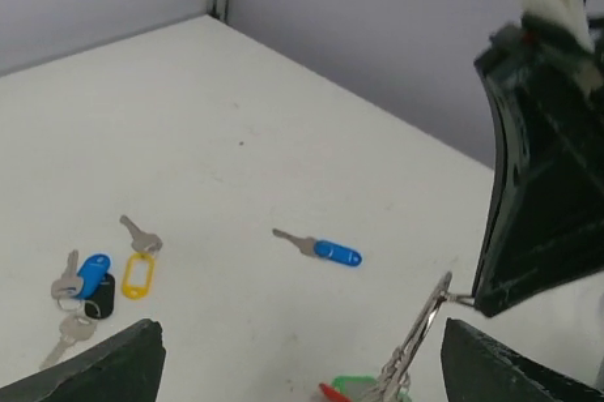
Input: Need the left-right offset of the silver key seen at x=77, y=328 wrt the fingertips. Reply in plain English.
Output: My estimate is 0.175m left.
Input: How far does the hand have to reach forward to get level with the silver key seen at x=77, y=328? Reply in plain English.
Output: Roughly 0.131m.
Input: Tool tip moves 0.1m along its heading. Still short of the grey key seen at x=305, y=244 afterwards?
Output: Yes.
